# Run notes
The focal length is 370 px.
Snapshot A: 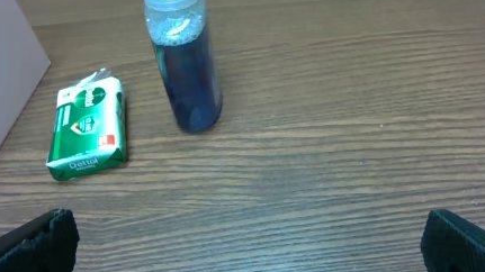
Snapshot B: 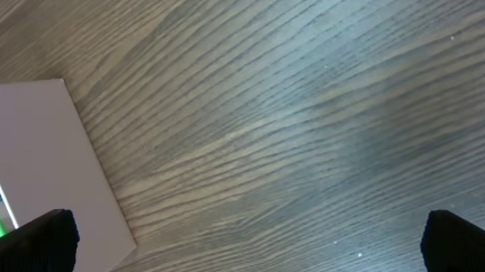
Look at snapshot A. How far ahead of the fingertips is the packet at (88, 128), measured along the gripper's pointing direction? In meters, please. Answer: 0.178 metres
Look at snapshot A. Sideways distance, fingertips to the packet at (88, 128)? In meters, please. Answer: left 0.124 metres
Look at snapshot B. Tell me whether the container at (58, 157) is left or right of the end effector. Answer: left
